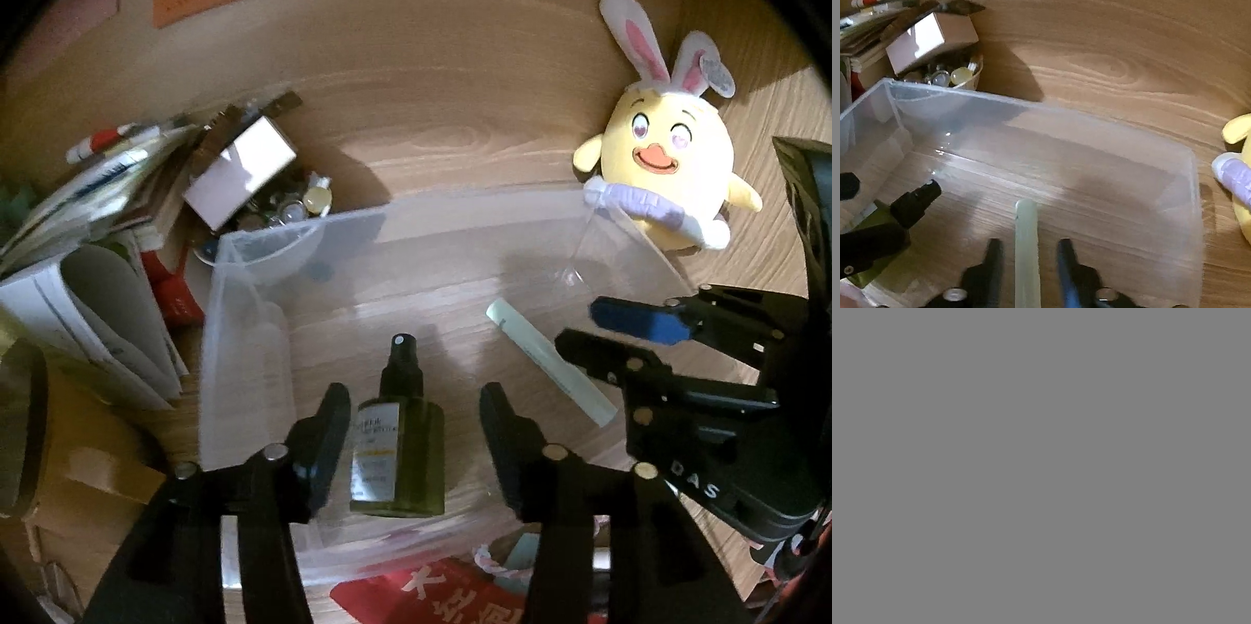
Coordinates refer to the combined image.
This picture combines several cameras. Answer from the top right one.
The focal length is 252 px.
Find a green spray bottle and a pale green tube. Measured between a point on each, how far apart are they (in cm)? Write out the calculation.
Green spray bottle: pixel (884, 265), depth ≈ 14.7 cm
Pale green tube: pixel (1027, 278), depth ≈ 14.7 cm
Gap across the image ≈ 9.9 cm
Depth gap = 14.7 - 14.7 = 0.0 cm
Straight-line distance = √(gap across the image² + depth gap²) = √(9.9² + 0.0²) = 9.9 cm
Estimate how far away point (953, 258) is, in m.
0.171
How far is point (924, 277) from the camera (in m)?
0.161
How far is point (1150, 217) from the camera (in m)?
0.188
